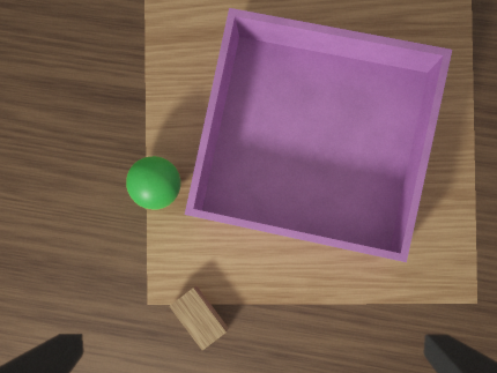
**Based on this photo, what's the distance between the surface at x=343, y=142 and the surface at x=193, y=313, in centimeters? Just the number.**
23.1

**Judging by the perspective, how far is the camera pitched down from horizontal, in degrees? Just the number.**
83

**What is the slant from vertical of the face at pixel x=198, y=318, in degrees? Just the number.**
90

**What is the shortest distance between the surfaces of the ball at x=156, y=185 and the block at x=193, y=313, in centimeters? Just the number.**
8.5

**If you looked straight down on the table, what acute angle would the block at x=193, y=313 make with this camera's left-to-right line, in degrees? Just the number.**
53

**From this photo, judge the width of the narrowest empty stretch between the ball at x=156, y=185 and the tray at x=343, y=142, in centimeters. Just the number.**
1.5

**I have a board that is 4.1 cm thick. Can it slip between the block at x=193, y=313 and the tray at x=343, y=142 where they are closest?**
Yes.

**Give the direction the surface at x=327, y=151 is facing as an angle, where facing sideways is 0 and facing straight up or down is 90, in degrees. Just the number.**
90

